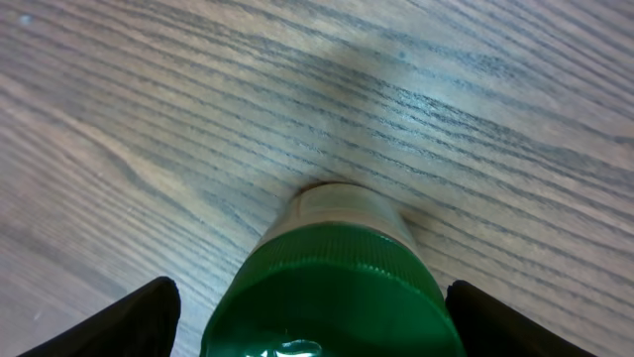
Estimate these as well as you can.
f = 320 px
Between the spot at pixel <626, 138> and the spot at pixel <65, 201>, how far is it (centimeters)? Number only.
27.1

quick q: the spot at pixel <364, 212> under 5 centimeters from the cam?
no

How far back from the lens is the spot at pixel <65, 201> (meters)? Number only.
0.170

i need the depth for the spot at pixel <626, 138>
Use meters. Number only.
0.138

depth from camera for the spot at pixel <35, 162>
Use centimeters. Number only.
16.8

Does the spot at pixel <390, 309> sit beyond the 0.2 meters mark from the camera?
no

